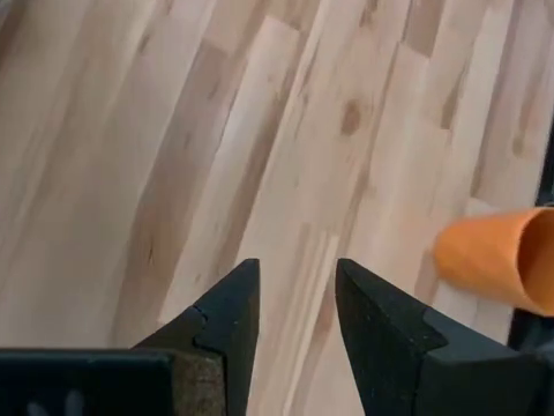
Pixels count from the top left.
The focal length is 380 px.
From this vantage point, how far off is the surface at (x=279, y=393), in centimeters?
about 31.8cm
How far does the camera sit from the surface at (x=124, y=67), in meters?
about 0.292m
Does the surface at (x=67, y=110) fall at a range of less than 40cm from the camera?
yes
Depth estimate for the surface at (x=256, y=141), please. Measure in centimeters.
about 32.5cm
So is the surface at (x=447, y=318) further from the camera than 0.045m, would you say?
yes
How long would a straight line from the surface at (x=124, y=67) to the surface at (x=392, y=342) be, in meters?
about 0.297m
